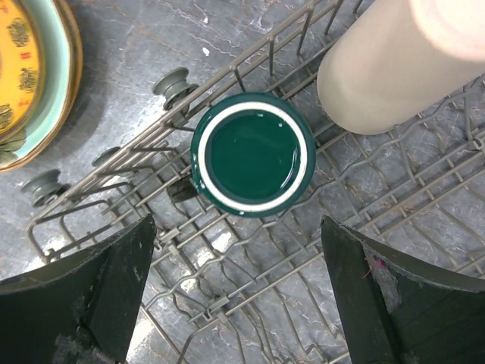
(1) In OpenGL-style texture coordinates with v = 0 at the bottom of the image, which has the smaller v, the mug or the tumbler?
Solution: The mug
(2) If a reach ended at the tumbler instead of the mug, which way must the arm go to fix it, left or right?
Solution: Left
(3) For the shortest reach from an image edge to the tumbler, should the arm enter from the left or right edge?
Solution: Right
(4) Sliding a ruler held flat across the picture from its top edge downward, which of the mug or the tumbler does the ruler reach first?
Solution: The tumbler
